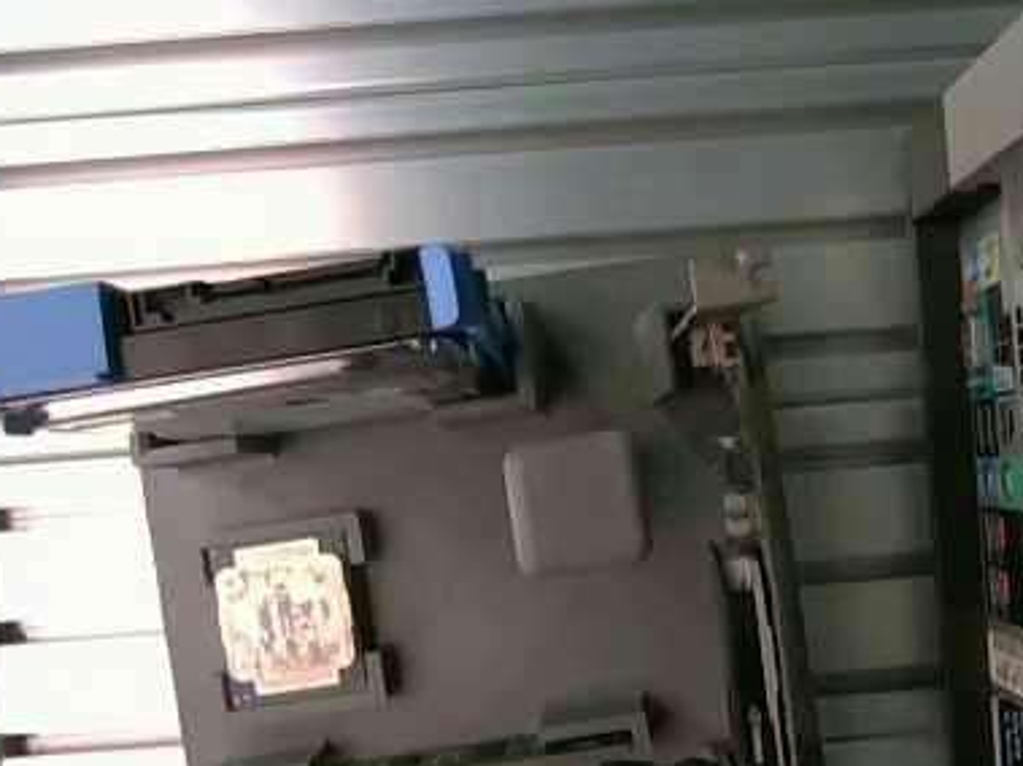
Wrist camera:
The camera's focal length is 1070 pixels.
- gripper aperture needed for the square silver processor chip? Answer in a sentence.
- It's about 4.4 cm across.
